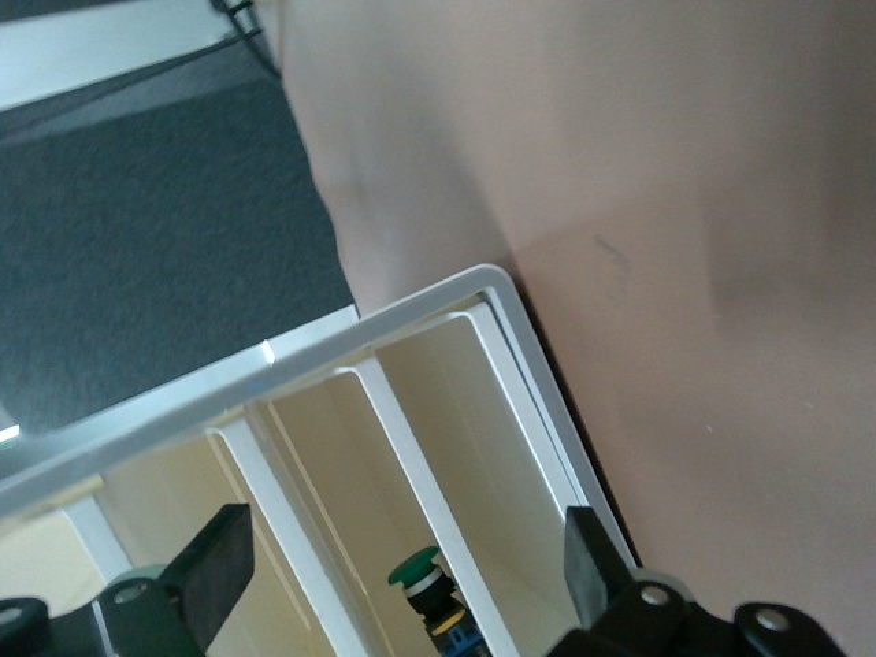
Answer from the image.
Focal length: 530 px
The green-capped button at (418, 571) is located 19.9 cm from the end effector's fingertips.
